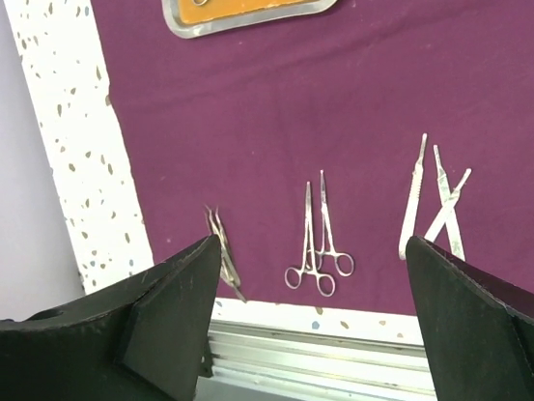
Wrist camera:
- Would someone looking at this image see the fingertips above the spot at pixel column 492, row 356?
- yes
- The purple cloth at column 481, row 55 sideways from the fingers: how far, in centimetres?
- right by 14.7 cm
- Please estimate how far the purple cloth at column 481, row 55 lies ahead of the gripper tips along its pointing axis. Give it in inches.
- around 9.1 in
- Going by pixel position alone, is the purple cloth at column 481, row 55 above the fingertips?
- yes
